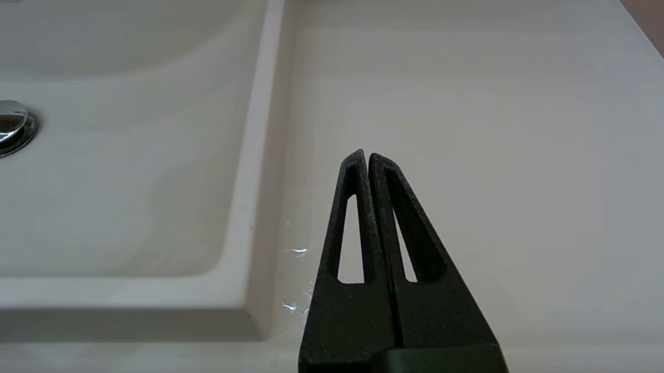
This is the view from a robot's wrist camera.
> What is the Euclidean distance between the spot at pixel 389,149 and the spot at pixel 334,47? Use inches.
about 5.4 inches
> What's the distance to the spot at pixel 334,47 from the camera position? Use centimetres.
about 38.2 centimetres
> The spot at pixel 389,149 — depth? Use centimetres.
about 31.4 centimetres
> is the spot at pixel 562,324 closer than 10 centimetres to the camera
no
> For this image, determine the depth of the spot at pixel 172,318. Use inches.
about 7.9 inches
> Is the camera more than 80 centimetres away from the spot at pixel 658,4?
no
